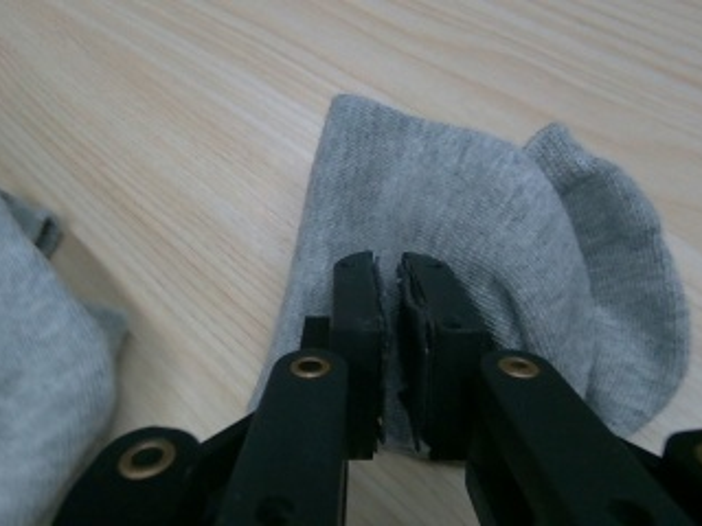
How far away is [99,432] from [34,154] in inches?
3.85

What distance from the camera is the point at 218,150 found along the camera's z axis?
0.14m

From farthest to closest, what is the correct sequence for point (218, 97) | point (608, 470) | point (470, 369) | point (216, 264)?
1. point (218, 97)
2. point (216, 264)
3. point (470, 369)
4. point (608, 470)

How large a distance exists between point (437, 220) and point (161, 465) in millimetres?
62

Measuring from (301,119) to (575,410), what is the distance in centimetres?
11.8

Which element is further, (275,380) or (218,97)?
(218,97)

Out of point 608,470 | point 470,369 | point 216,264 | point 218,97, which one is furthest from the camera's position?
point 218,97

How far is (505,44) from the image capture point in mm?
161

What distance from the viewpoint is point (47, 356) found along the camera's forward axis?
10.1 cm

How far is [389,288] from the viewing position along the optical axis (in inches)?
3.67

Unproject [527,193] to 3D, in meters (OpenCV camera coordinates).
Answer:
(0.033, -0.013, 0.089)

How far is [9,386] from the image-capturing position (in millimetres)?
100

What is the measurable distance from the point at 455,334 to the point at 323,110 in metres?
0.10

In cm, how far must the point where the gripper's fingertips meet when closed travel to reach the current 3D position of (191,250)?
5.5

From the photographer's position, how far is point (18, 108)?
15.7 centimetres

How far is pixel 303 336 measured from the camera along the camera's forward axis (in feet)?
0.26

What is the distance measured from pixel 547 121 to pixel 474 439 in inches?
4.28

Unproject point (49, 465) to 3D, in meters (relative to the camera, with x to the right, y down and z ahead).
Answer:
(-0.059, 0.040, 0.092)

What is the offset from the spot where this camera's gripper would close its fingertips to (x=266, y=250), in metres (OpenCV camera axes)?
(-0.030, -0.010, 0.016)

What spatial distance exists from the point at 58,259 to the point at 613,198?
5.43 inches

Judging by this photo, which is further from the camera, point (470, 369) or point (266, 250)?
point (266, 250)

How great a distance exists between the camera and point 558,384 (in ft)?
0.21

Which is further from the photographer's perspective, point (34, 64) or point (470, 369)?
point (34, 64)

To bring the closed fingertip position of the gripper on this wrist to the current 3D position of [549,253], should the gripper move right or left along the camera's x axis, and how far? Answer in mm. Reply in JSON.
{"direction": "right", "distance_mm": 28}

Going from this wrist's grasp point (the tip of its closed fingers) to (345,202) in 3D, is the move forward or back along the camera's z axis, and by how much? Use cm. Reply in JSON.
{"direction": "back", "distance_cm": 1.9}

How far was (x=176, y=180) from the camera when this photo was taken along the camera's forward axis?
0.14 m

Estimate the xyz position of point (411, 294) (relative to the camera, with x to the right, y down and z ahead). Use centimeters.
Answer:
(1.1, 0.6, 8.4)
